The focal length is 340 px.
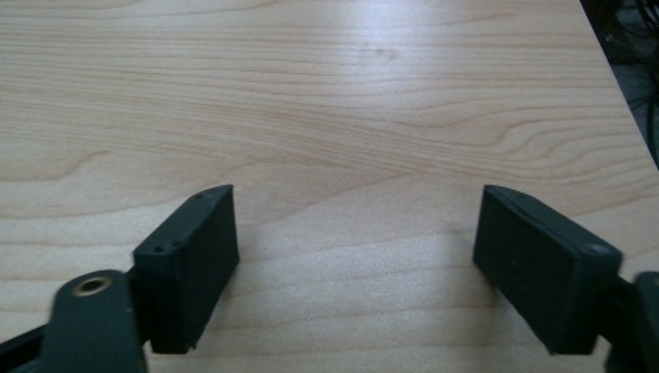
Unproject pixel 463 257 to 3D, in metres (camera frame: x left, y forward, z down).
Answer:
(-0.041, 0.101, 0.021)

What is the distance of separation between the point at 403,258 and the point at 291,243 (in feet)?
0.112

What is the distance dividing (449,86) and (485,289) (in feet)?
0.259

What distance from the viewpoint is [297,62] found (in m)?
0.140

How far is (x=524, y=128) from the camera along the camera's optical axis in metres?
0.124

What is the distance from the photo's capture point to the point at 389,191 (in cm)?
11.1

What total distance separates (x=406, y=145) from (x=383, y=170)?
0.014m

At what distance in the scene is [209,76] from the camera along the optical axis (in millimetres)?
137

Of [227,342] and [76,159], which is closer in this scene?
[227,342]

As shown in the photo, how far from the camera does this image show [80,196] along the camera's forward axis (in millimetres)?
111

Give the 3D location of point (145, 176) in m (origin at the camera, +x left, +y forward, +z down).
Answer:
(0.063, 0.115, -0.003)

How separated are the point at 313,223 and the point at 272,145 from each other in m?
0.033

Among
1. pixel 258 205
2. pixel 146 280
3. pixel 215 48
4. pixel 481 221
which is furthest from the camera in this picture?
pixel 215 48

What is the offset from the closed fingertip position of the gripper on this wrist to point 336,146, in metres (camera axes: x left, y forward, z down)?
(0.006, 0.008, -0.020)

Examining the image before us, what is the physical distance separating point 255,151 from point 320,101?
0.032 meters

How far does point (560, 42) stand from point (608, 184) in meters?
0.070

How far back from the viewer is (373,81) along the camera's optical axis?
0.443ft

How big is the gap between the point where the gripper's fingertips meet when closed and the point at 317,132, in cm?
3.1

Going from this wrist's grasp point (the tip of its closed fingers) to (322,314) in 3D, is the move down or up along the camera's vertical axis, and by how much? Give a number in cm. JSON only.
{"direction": "down", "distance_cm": 2.9}

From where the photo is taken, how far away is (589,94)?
0.132 m

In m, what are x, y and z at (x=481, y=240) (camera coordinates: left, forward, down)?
(-0.039, 0.087, 0.014)

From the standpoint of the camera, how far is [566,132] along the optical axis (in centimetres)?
12.3

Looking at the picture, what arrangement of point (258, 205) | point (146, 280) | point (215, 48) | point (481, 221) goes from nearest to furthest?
1. point (146, 280)
2. point (481, 221)
3. point (258, 205)
4. point (215, 48)

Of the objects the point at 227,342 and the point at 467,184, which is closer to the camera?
the point at 227,342

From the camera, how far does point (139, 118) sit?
0.127 m

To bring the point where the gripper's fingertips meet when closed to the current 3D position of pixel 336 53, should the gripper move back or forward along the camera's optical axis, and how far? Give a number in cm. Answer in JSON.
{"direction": "forward", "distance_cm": 3.0}
